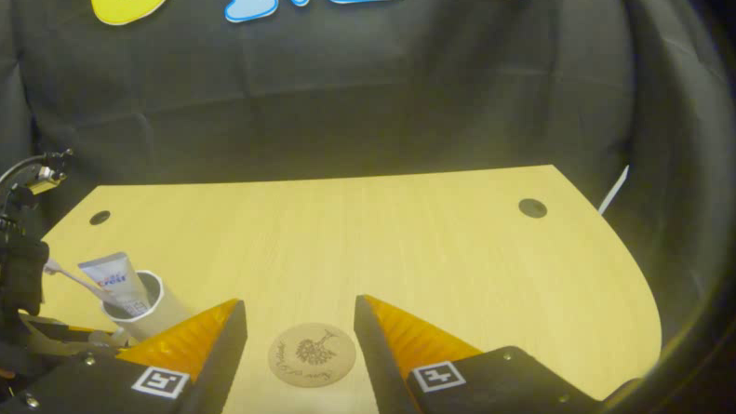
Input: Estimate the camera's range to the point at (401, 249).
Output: 0.426 metres.
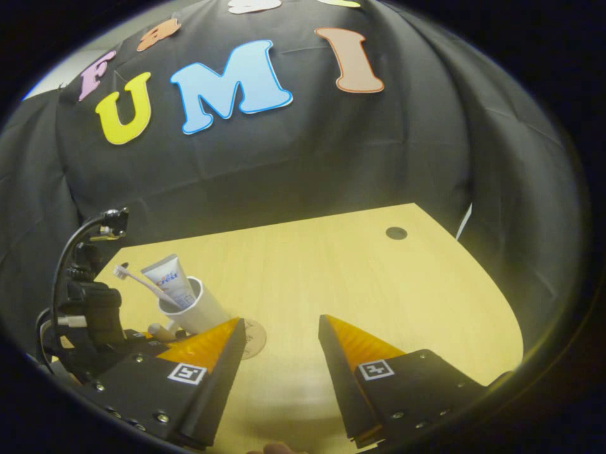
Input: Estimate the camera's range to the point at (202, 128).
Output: 0.505 metres.
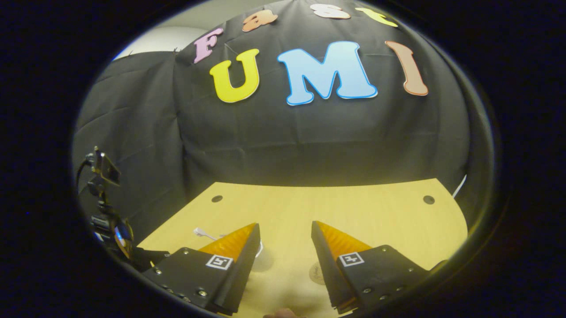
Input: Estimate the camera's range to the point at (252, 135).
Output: 0.674 metres.
